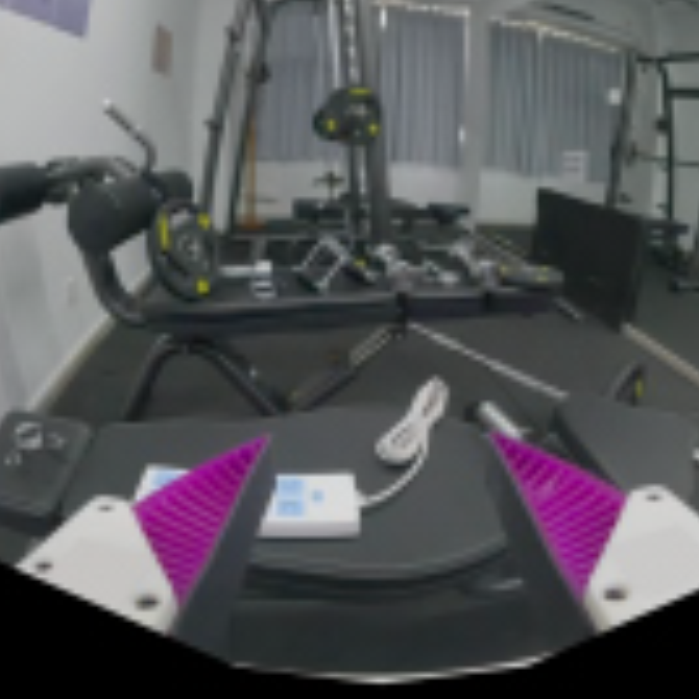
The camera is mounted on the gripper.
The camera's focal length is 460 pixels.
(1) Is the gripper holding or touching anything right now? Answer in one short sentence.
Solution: The gripper is open and doesn't appear to be holding anything.
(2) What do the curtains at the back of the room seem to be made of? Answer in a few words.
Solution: Grey fabric
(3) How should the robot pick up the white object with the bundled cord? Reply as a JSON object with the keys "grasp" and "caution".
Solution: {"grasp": "Grip the flat white body by its opposite edges and lift gently", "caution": "Do not pull on the cord, and keep it from snagging"}
(4) depth from camera for the dark flat block seen at (383, 565)
I need it in feet.
Solution: 1.7
